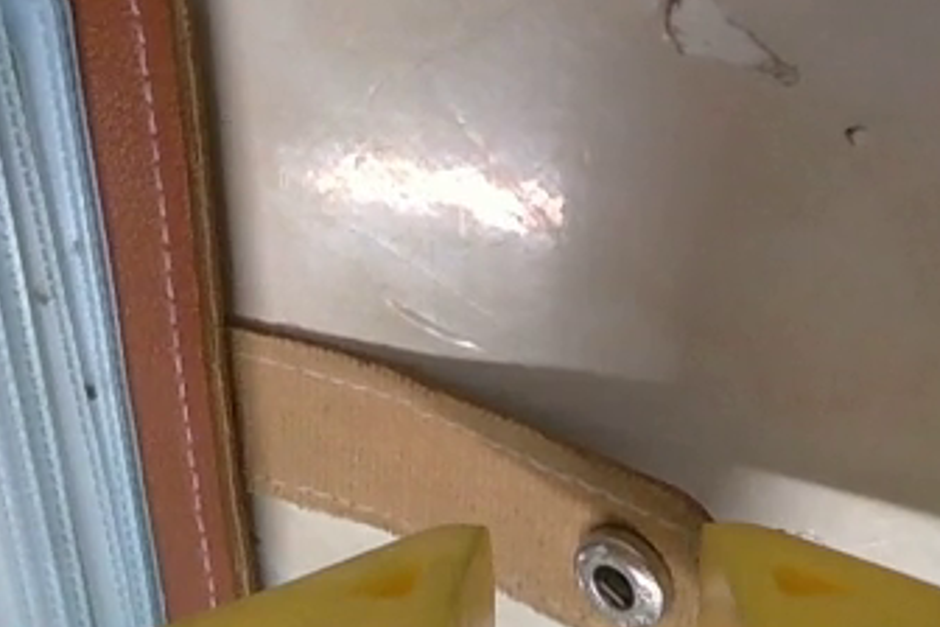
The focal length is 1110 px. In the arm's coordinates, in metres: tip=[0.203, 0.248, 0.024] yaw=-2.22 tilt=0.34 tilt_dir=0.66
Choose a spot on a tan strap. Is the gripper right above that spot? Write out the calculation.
Tan strap: pixel (345, 435)
Spot straight below the gripper: (648, 469)
Offset right in the picture ≈ -0.033 m
Offset up in the picture ≈ -0.003 m
Picture right, in the arm's axes = (cos(yaw), sin(yaw)) = (cos(-2.22), sin(-2.22)) = (-0.605, -0.797)
Picture up, in the arm's axes = (-sin(yaw), cos(yaw)) = (0.797, -0.605)
Move = offset right × picture right + offset up × picture up = -0.033 × (-0.605, -0.797) + (-0.003) × (0.797, -0.605) = (0.018, 0.028) m
New position = tip + move = (0.203, 0.248) + (0.018, 0.028) = (0.221, 0.276) m
Length of the move = √(0.018² + 0.028²) = 0.033 m
Lined up (within 0.02 m)? 0.033 ≥ 0.02, so no
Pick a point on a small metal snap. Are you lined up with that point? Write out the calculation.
Small metal snap: pixel (625, 580)
Spot straight below the gripper: (648, 469)
Offset right in the picture ≈ -0.002 m
Offset up in the picture ≈ -0.013 m
Picture right, in the arm's axes = (cos(yaw), sin(yaw)) = (cos(-2.22), sin(-2.22)) = (-0.605, -0.797)
Picture up, in the arm's axes = (-sin(yaw), cos(yaw)) = (0.797, -0.605)
Move = offset right × picture right + offset up × picture up = -0.002 × (-0.605, -0.797) + (-0.013) × (0.797, -0.605) = (-0.009, 0.009) m
New position = tip + move = (0.203, 0.248) + (-0.009, 0.009) = (0.194, 0.257) m
Length of the move = √((-0.009)² + 0.009²) = 0.013 m
Lined up (within 0.02 m)? 0.013 < 0.02, so yes
